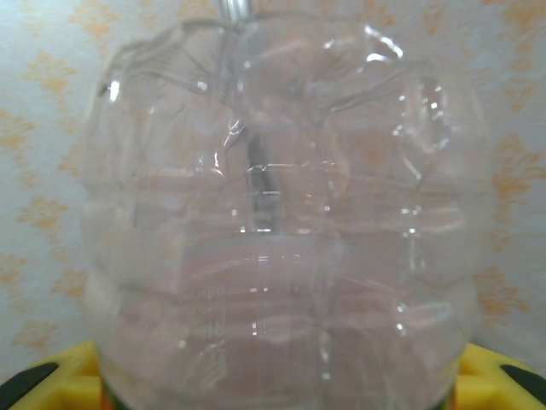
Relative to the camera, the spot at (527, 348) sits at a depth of 29.0cm.
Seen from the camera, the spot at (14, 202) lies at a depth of 46.0cm.
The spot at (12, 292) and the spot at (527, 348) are 64.1cm apart.
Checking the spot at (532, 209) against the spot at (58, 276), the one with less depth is the spot at (532, 209).
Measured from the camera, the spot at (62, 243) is 50.4cm away.
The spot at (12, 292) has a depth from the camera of 48.7cm.
